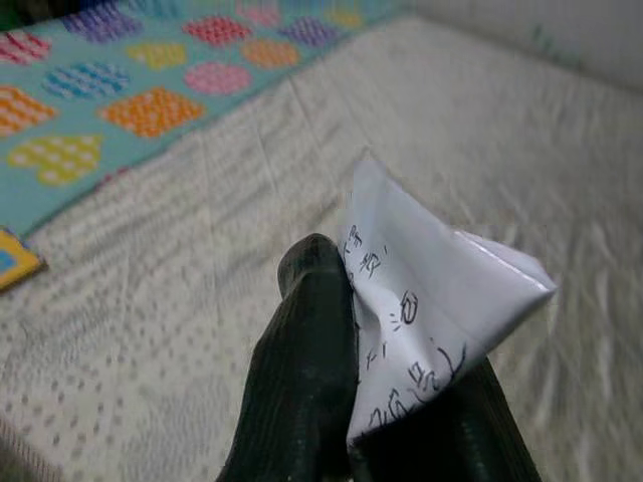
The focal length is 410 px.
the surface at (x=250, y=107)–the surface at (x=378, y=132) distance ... 242 millimetres
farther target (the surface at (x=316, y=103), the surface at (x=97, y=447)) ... the surface at (x=316, y=103)
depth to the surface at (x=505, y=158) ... 761 millimetres
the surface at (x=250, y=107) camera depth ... 761 millimetres
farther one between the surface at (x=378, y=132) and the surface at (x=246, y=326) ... the surface at (x=378, y=132)
